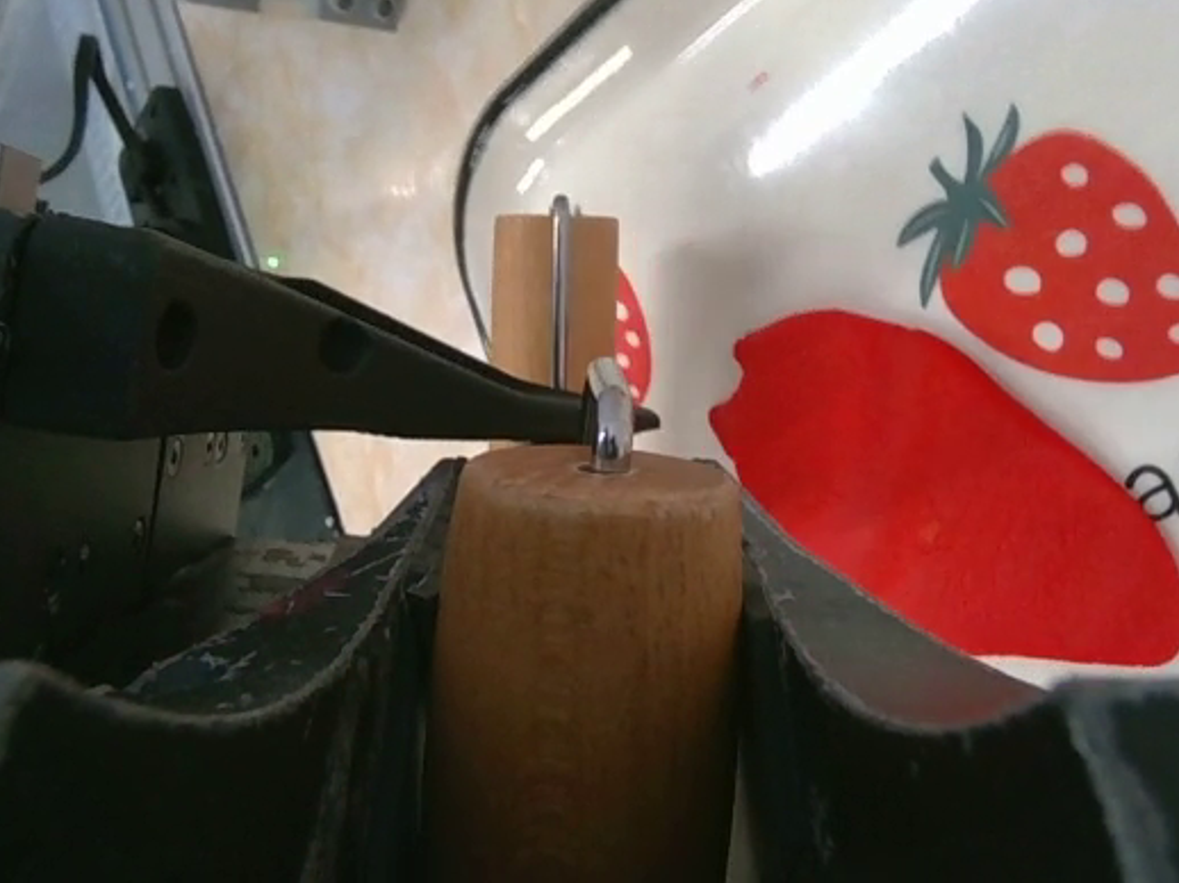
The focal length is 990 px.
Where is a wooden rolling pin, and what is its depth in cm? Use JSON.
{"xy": [590, 574], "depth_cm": 8.6}
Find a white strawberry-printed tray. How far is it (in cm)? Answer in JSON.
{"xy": [1059, 114], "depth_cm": 19.5}
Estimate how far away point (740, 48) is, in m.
0.247
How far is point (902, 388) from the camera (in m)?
0.223
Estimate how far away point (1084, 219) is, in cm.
19.4
